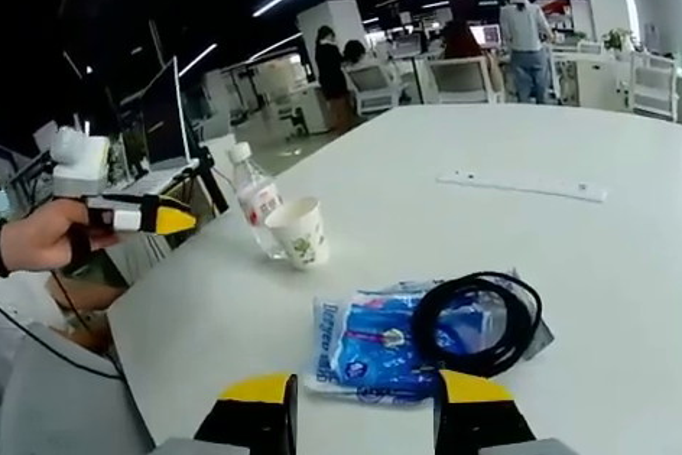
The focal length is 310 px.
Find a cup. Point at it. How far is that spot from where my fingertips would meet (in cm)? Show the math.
Where the fingertips would meet: at (382, 362), depth: about 12.8 cm
Cup: at (295, 224), depth: about 35.7 cm
Forward = object depth - fingertip depth = 35.7 - 12.8 = 22.9 cm
Right of the fingertips: about -8.4 cm
Down from the fingertips: about -7.1 cm
Distance = sqrt(forward^2 + right^2 + down^2) = sqrt(22.9^2 + (-8.4)^2 + (-7.1)^2) = 25.4 cm
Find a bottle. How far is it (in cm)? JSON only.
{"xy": [253, 185], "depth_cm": 39.2}
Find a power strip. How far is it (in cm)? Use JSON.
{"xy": [575, 189], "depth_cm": 37.9}
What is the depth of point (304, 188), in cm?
65.1
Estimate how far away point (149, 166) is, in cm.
73.7
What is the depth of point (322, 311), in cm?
29.3
